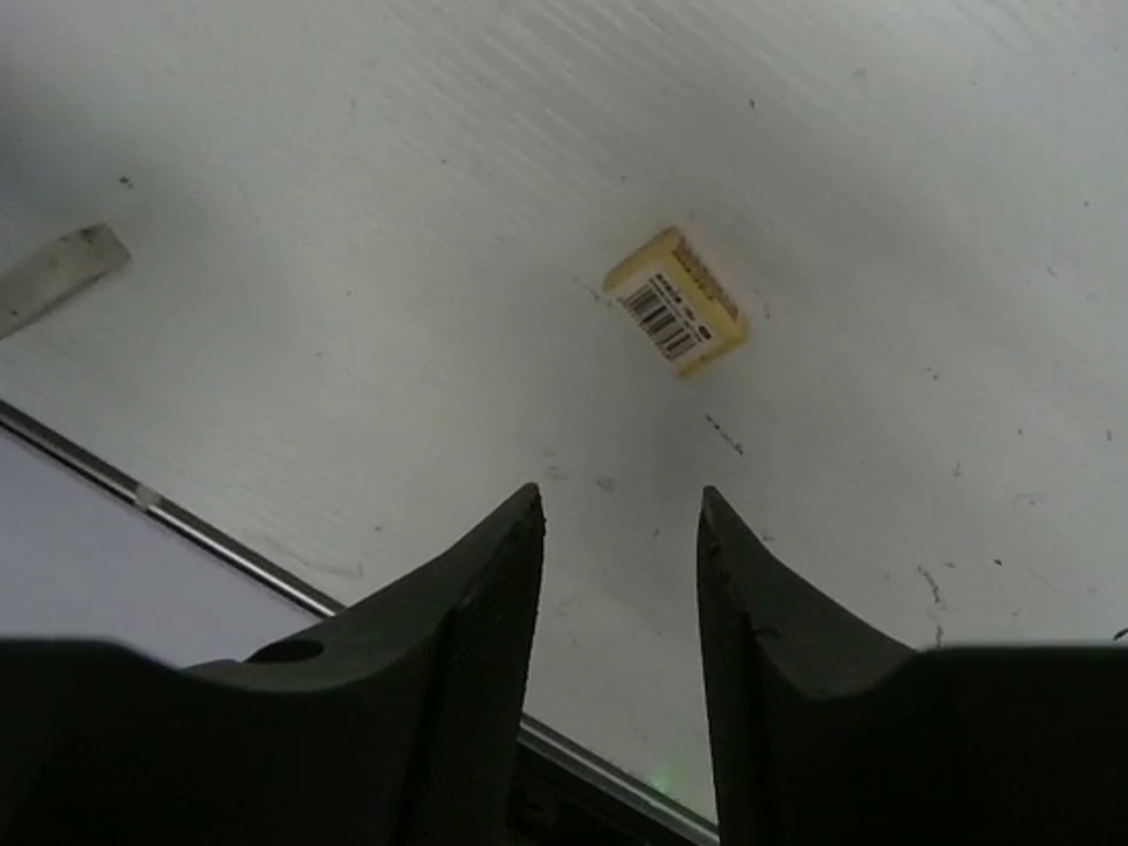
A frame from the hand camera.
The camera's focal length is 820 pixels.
Question: The tiny beige cube width? Round it. Say it as you would aloud.
Answer: Two centimetres

Question: What is the Euclidean distance between the tiny beige cube near (674,297) and the short grey stick near (52,276)? Round it. Say it as you would aloud.
Answer: Seventeen centimetres

Question: Need to know how long the tiny beige cube is before moving on. Round it. Say it as you would aloud.
Answer: Three centimetres

